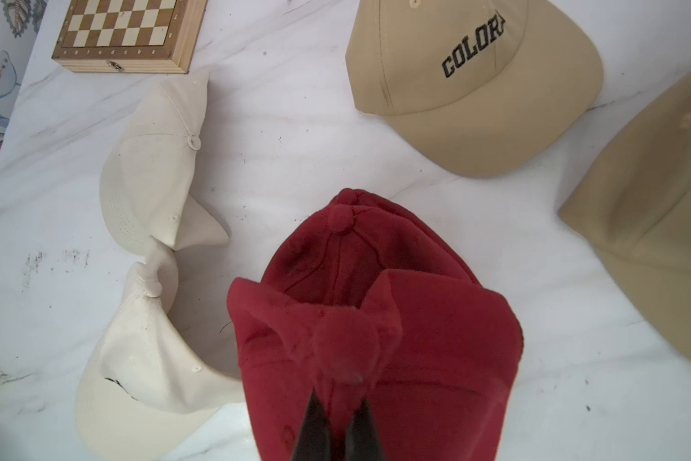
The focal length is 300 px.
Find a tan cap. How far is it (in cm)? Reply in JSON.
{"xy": [475, 68], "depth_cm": 25.1}
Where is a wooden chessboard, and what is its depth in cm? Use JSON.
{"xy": [131, 28], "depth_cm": 40.9}
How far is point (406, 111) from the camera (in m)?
0.291
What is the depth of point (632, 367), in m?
0.225
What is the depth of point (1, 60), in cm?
54.5
